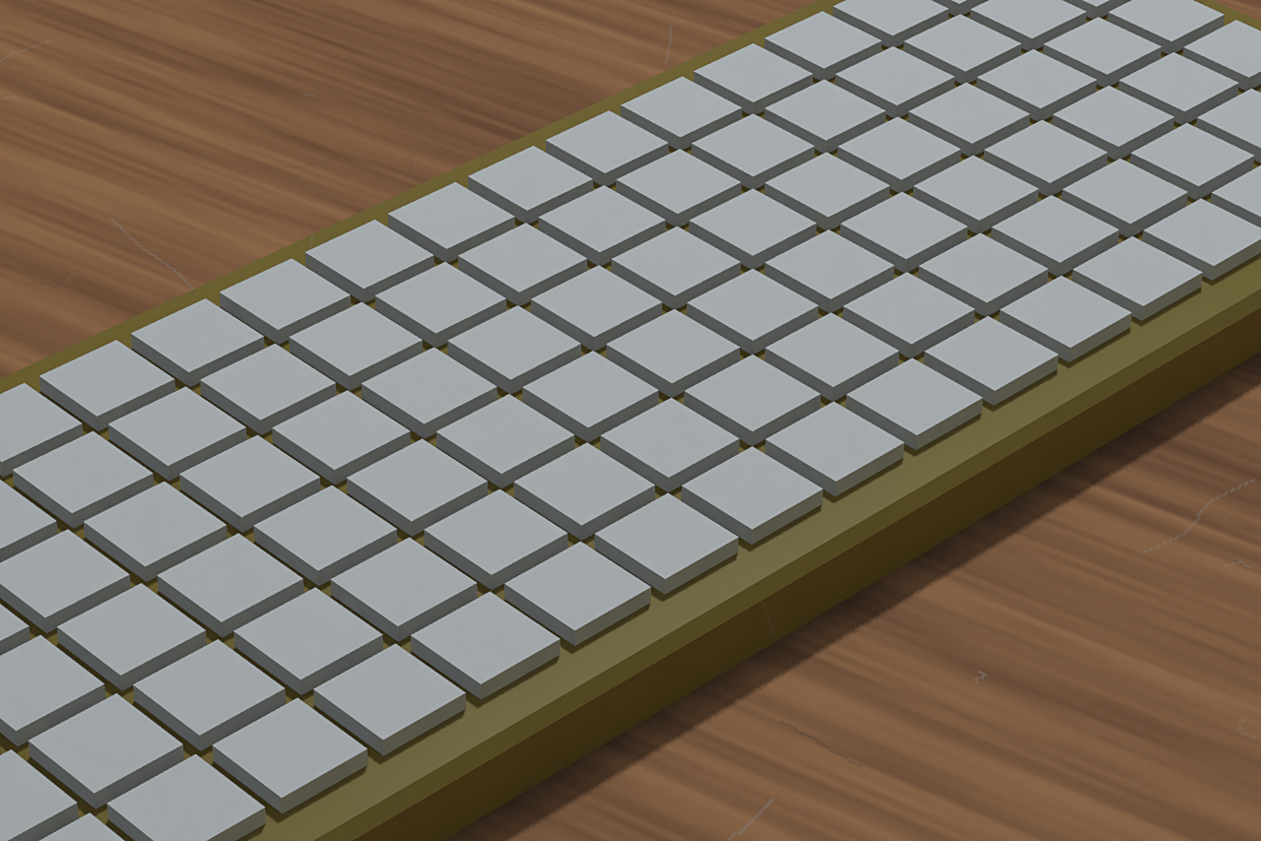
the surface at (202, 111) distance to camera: 723 mm.
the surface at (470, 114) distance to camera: 723 mm.
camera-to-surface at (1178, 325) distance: 638 mm.
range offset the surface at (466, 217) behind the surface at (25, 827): 135 mm.
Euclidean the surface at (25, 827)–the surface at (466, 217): 174 mm.
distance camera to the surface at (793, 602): 583 mm.
